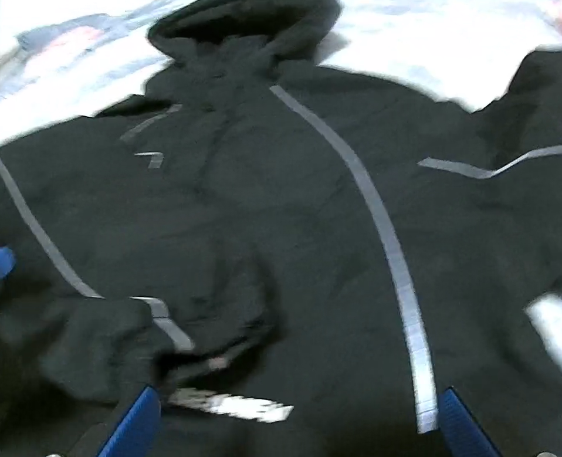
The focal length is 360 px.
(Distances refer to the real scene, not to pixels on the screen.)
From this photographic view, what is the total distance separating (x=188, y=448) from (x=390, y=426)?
105mm

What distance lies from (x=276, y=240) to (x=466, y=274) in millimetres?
128

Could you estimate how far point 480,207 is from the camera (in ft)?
0.778

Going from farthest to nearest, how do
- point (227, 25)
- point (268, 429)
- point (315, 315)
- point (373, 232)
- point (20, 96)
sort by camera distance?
point (20, 96)
point (227, 25)
point (373, 232)
point (315, 315)
point (268, 429)

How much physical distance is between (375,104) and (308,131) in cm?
7.7

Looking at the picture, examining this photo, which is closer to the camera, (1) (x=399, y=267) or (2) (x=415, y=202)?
(1) (x=399, y=267)

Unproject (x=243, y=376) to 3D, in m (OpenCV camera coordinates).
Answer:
(-0.021, 0.079, 0.184)

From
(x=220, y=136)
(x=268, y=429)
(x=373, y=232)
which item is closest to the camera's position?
(x=268, y=429)

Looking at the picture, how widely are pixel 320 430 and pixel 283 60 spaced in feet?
1.293

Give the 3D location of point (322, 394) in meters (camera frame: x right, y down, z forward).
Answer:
(0.020, 0.083, 0.169)

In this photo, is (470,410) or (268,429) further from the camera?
(268,429)

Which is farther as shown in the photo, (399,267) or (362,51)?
(362,51)

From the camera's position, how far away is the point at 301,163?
0.306 meters

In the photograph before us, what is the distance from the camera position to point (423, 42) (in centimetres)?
48.7

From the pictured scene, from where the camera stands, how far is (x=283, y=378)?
180mm

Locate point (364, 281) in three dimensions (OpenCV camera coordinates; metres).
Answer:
(0.050, 0.031, 0.214)

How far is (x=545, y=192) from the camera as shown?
217 mm

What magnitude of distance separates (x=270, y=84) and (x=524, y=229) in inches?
11.96

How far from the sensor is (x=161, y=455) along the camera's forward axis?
0.158 metres

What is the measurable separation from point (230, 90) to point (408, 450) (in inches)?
15.62

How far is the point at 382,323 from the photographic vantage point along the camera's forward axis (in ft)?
0.629

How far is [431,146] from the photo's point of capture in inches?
11.64

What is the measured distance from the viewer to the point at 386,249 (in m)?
0.227
